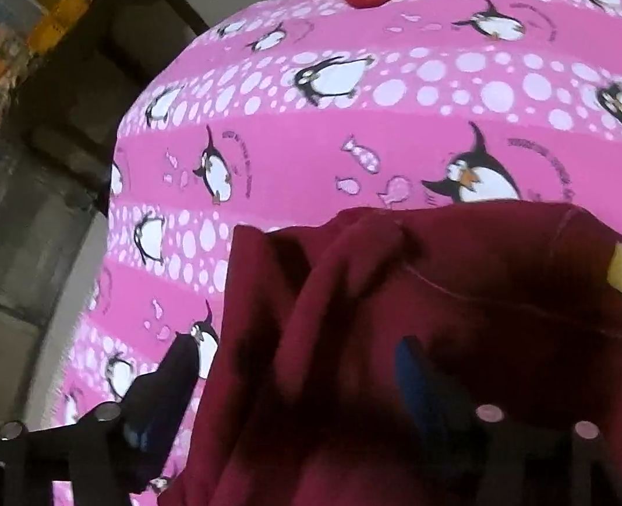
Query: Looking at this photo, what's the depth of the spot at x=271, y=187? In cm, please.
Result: 22.7cm
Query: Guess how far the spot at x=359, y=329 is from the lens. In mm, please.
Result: 142mm
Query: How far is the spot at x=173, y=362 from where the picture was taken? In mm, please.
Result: 95mm
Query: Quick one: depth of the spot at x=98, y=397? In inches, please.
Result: 11.8in
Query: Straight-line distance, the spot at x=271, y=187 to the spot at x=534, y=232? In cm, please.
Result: 15.9cm
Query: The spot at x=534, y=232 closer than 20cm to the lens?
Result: yes
